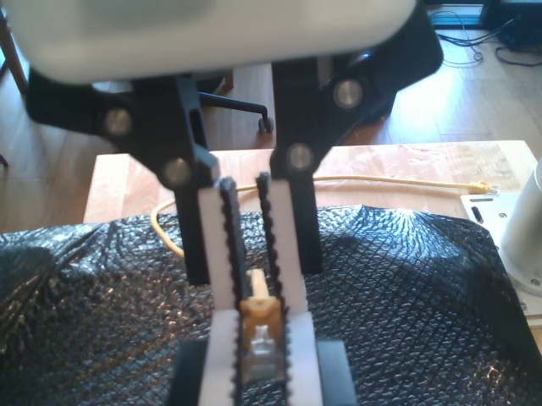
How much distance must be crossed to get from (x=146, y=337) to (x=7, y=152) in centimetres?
161.5

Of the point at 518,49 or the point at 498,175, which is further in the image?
the point at 518,49

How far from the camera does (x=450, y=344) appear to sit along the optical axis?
0.438m

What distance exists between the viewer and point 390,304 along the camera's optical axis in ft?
1.506

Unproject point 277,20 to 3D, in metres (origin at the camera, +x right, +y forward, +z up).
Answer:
(0.001, 0.088, 0.032)

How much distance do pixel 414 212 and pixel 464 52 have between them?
209.4 centimetres

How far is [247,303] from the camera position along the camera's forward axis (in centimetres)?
13.1

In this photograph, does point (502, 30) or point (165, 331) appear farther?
point (502, 30)

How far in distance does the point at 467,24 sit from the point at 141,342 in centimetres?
256.4

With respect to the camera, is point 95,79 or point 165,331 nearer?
point 95,79

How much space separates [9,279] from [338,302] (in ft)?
0.970

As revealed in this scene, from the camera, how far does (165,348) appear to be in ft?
1.411

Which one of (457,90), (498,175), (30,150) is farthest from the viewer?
(457,90)

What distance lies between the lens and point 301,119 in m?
0.121

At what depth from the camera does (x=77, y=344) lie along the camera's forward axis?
0.432 metres

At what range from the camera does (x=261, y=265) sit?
0.479 meters

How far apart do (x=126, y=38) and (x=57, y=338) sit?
403 millimetres

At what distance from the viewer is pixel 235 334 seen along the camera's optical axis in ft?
0.410

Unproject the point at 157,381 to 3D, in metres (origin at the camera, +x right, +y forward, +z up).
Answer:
(-0.091, 0.413, -0.139)

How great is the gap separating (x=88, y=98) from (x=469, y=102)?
2.218 metres

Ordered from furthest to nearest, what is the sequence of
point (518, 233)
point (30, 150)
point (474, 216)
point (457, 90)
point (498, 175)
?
point (457, 90)
point (30, 150)
point (498, 175)
point (474, 216)
point (518, 233)

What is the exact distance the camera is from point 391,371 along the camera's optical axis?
42.2cm

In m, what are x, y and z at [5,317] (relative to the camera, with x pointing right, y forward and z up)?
(-0.228, 0.445, -0.095)
